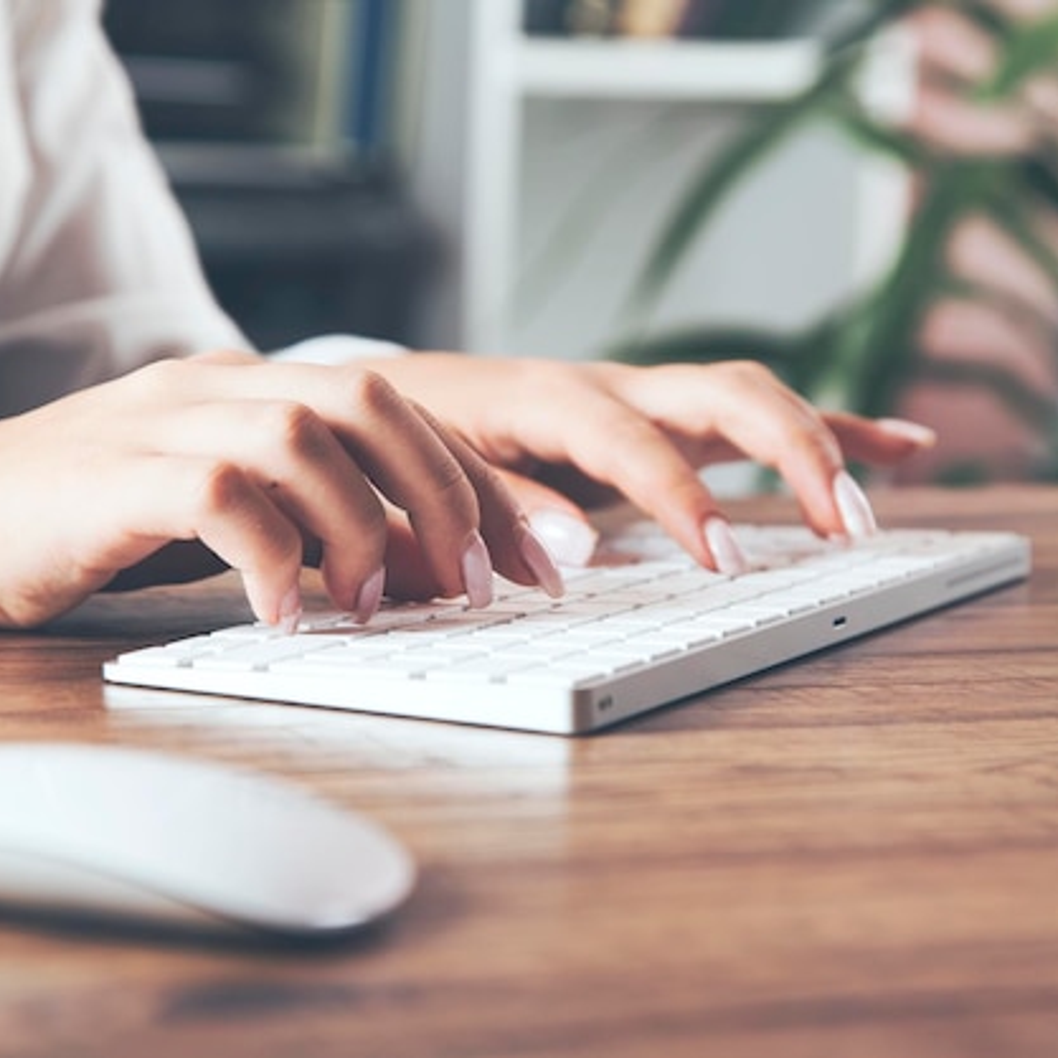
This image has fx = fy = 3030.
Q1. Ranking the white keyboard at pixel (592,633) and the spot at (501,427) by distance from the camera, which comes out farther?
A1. Looks like the spot at (501,427).

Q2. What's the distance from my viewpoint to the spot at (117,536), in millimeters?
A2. Looks like 812 mm.

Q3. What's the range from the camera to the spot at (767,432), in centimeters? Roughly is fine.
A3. 97 cm from the camera.

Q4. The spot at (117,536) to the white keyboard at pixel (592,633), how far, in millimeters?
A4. It comes to 132 mm.

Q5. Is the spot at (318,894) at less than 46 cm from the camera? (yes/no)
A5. no

